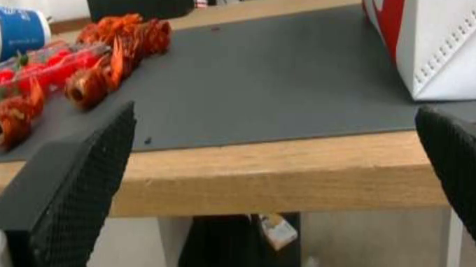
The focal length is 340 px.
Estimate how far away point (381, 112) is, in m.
0.245
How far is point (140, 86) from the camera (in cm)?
37.6
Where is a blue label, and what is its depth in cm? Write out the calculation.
Location: (22, 32)
Edges: (0, 32), (41, 25)
Size in pixels = sqrt((41 - 0)**2 + (32 - 25)**2) = 42 px
Physical size ~ 7.3 cm
Depth = focal length * physical size / size in pixels = 340 * 7.3 / 42 = 59.1 cm
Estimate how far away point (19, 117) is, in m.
0.283
